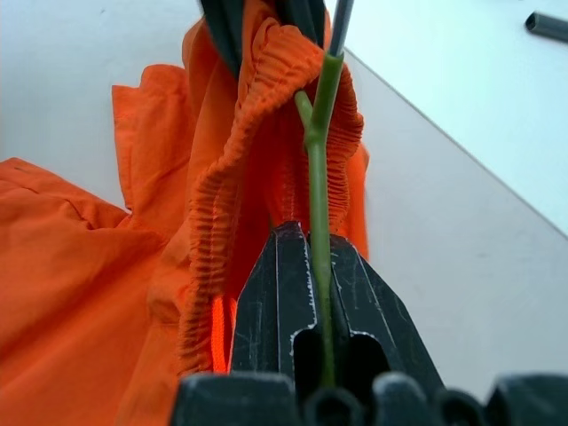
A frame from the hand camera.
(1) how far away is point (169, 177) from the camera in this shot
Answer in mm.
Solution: 227
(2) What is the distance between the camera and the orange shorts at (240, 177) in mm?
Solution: 98
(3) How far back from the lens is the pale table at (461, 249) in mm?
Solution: 268
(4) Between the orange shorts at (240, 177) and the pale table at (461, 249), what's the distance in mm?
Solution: 229
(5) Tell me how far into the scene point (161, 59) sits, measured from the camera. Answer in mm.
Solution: 292
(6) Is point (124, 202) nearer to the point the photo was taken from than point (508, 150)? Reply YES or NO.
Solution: YES.
